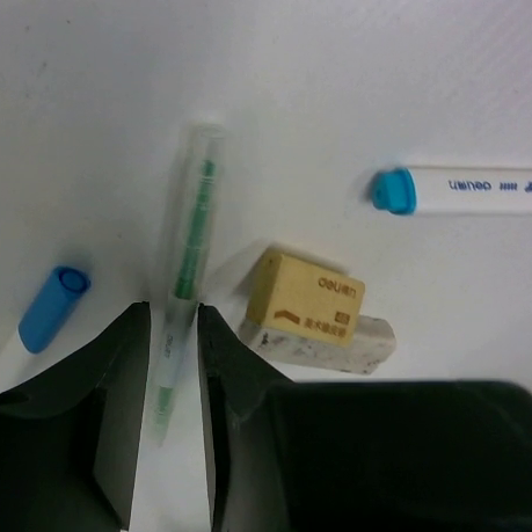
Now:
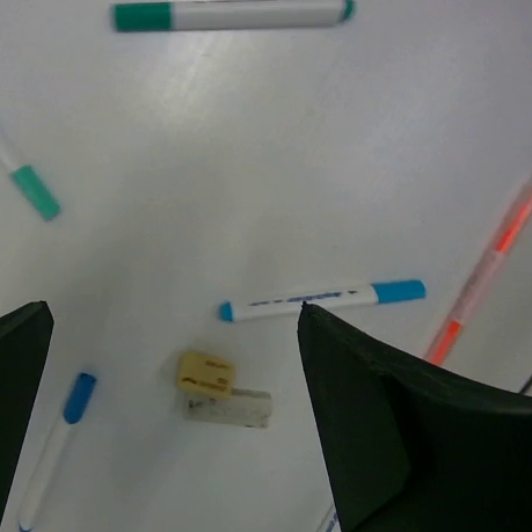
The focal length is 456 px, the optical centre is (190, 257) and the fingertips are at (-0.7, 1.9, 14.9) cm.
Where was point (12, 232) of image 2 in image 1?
out of view
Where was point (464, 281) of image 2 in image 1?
out of view
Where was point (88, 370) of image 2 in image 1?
[75, 262]
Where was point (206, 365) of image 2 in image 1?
[320, 287]
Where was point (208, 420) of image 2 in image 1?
[283, 360]
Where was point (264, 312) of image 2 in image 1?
[476, 206]
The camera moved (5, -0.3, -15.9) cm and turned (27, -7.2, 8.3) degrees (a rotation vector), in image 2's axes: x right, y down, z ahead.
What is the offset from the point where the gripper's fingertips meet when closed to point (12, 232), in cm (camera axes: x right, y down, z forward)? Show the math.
In image 1: out of view, so can't triangulate
Estimated depth ≈ 25.7 cm
Right of the camera = (x - centre x) * depth / focal length = (12 - 190) * 25.7 / 456 = -10.0 cm
Down from the camera = (y - centre y) * depth / focal length = (232 - 257) * 25.7 / 456 = -1.4 cm
From the fingertips = (right, down, depth) - fingertips = (-10.0, -1.4, 25.7) - (-0.7, 1.9, 14.9) = (-9.3, -3.3, 10.8) cm
Between the fingers? no
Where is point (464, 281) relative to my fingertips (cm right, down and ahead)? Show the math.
In image 1: out of view, so can't triangulate
Estimated depth ≈ 27.6 cm
Right of the camera = (x - centre x) * depth / focal length = (464 - 190) * 27.6 / 456 = 16.6 cm
Down from the camera = (y - centre y) * depth / focal length = (281 - 257) * 27.6 / 456 = 1.5 cm
From the fingertips = (right, down, depth) - fingertips = (16.6, 1.5, 27.6) - (-0.7, 1.9, 14.9) = (17.3, -0.4, 12.7) cm
Between the fingers? no
